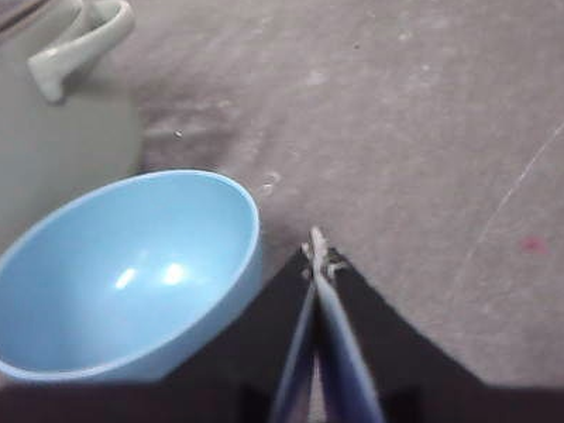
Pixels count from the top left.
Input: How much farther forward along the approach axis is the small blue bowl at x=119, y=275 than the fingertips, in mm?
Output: 156 mm along the approach axis.
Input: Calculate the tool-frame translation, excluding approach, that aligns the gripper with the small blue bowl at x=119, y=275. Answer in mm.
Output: The gripper should go 99 mm to the left and 106 mm down.
